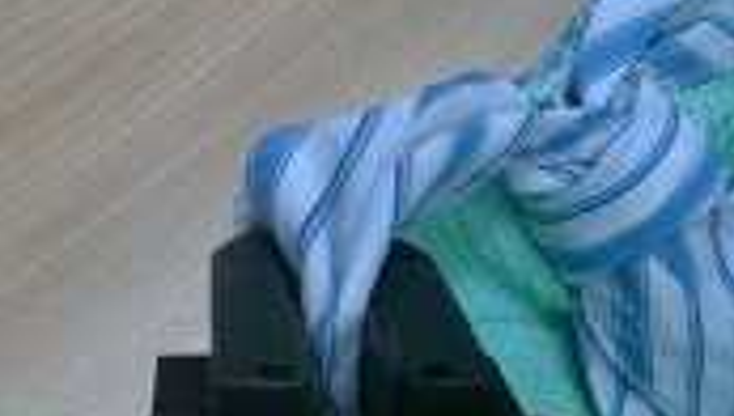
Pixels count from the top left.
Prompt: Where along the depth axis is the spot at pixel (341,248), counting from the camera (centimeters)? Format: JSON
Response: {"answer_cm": 9.0}

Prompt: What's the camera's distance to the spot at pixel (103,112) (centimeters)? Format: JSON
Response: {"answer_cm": 18.1}

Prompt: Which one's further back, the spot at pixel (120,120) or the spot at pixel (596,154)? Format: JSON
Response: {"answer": "spot at pixel (120,120)"}

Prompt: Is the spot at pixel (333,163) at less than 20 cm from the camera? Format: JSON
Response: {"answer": true}

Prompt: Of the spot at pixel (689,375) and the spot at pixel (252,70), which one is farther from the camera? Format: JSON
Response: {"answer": "spot at pixel (252,70)"}

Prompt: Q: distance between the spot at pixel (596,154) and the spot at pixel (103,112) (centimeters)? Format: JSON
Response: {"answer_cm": 11.1}

